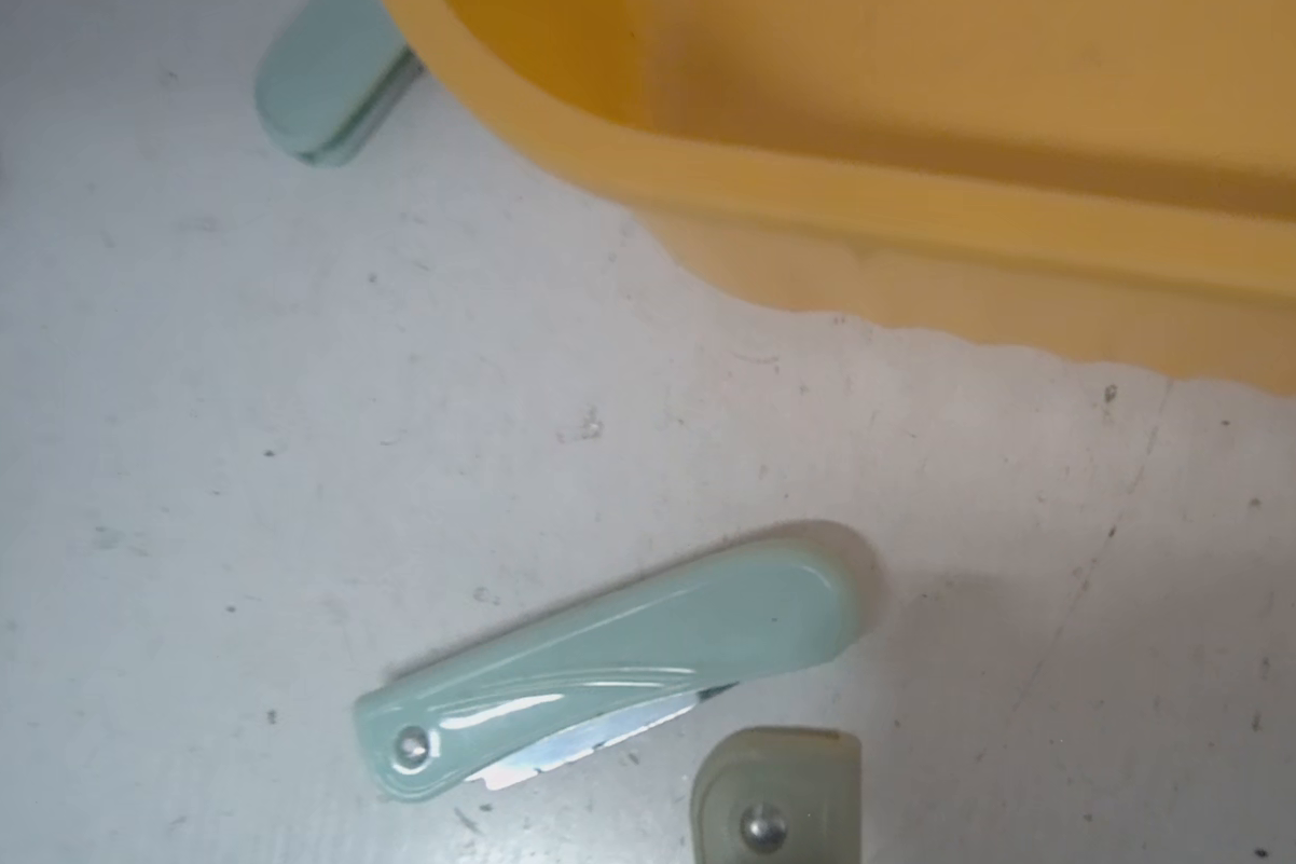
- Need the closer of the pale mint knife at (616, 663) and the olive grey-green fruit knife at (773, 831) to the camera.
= olive grey-green fruit knife
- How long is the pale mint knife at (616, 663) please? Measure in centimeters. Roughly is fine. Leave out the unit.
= 10
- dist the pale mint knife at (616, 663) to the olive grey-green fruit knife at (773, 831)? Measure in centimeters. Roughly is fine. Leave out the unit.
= 5
